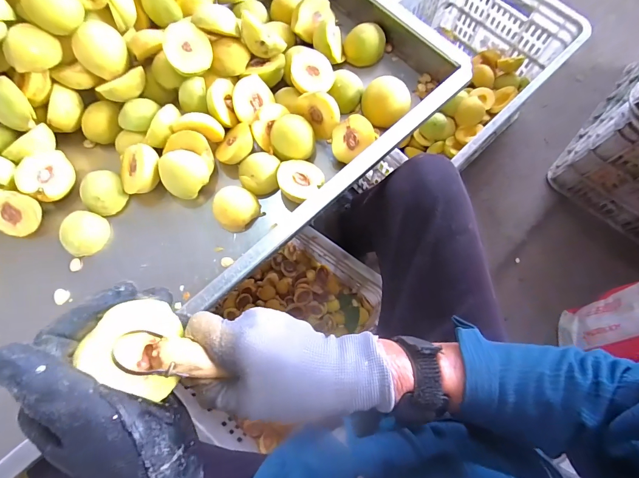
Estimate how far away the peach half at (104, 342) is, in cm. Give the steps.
Edge pixels: (86, 335), (181, 335)
Physical size ~ 6.2 cm
Size in the image = 181 - 86 = 95 px
Focal length ~ 340 px
Distance = focal length * physical size / size in the image = 340 * 6.2 / 95 = 22.2 cm
